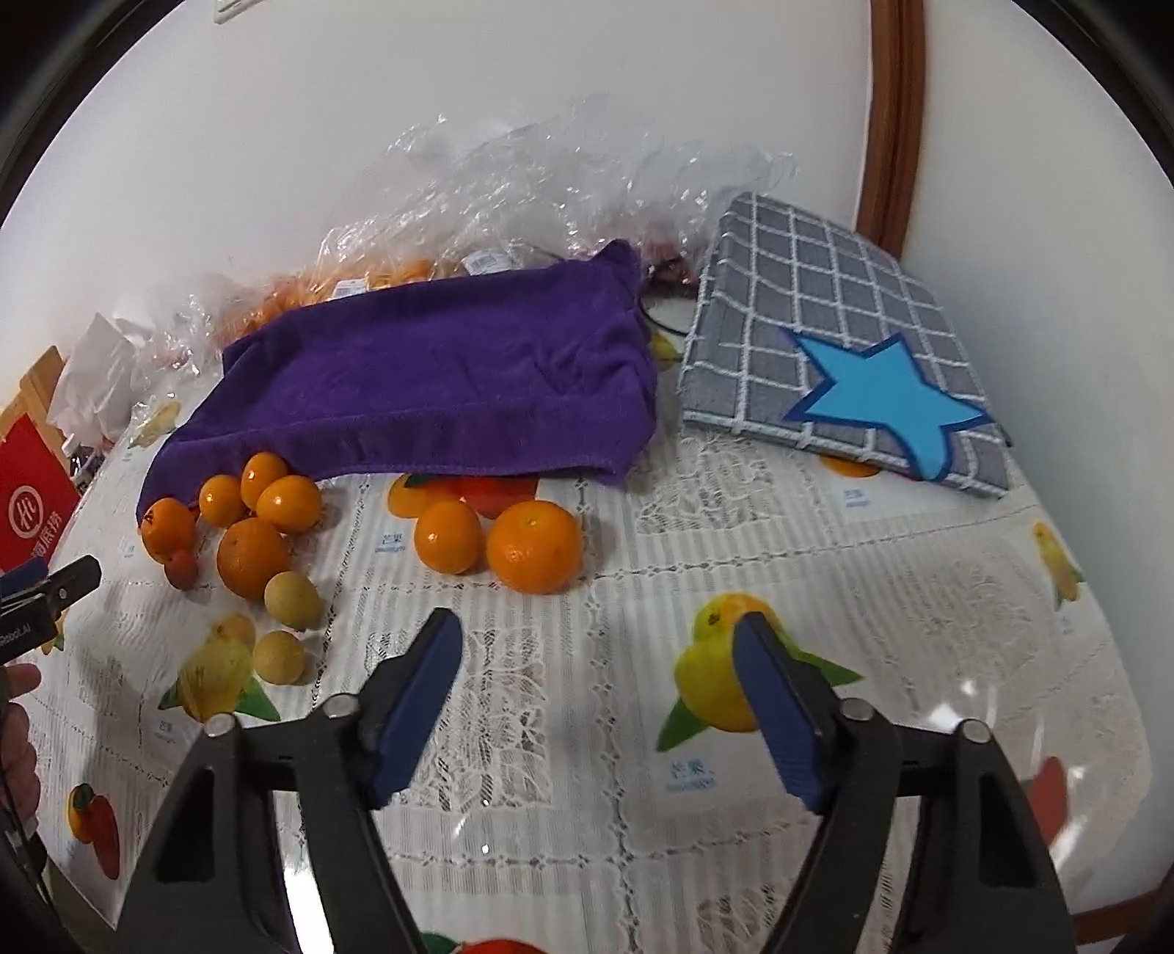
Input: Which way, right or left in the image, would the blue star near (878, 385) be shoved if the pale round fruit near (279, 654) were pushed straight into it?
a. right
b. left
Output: a
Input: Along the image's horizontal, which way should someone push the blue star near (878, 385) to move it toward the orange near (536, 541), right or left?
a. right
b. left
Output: b
